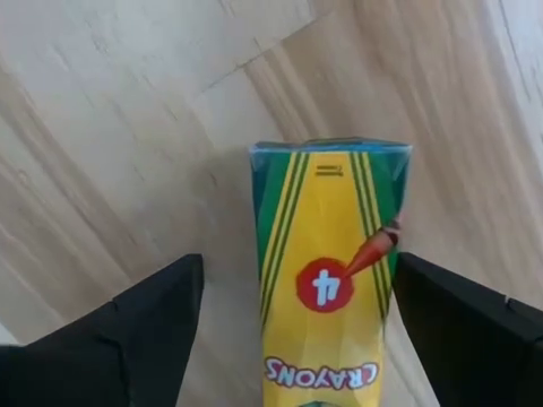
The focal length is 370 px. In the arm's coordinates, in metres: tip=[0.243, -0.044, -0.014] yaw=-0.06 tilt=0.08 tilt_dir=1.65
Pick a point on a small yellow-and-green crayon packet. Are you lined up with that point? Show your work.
Small yellow-and-green crayon packet: pixel (325, 226)
Where the gripper would land: (305, 265)
Gap right in the picture ~ 0.002 m
Gap up in the picture ~ 0.020 m
Picture right, in the arm's axes = (cos(yaw), sin(yaw)) = (cos(-0.06), sin(-0.06)) = (0.998, -0.060)
Picture up, in the arm's axes = (-sin(yaw), cos(yaw)) = (0.060, 0.998)
Move = gap right * picture right + gap up * picture up = 0.002 * (0.998, -0.060) + 0.020 * (0.060, 0.998) = (0.003, 0.020) m
Target = tip + move = (0.243, -0.044) + (0.003, 0.020) = (0.246, -0.024) m
Length of the move = sqrt(0.003**2 + 0.020**2) = 0.02022 m
Lined up (within 0.02 m)? 0.02022 >= 0.02, so no
